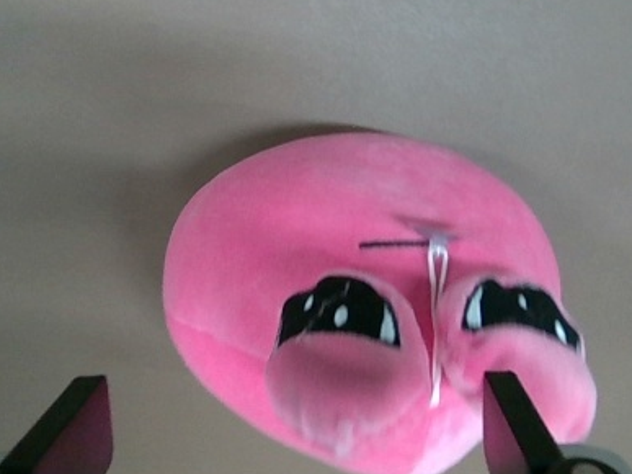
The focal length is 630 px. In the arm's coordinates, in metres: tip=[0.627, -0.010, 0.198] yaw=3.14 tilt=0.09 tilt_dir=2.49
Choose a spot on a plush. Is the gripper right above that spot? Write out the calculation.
Plush: at (355, 273)
Where the gripper would land: (294, 335)
Gap right in the image ≈ 0.021 m
Gap up in the image ≈ 0.009 m
Image right, in the arm's axes = (cos(yaw), sin(yaw)) = (cos(3.14), sin(3.14)) = (-1.000, 0.002)
Image up, in the arm's axes = (-sin(yaw), cos(yaw)) = (-0.002, -1.000)
Move = gap right * image right + gap up * image up = 0.021 * (-1.000, 0.002) + 0.009 * (-0.002, -1.000) = (-0.021, -0.009) m
Target = tip + move = (0.627, -0.010) + (-0.021, -0.009) = (0.606, -0.019) m
Length of the move = sqrt((-0.021)^2 + (-0.009)^2) = 0.023 m
Lined up (within 0.02 m)? 0.023 >= 0.02, so no
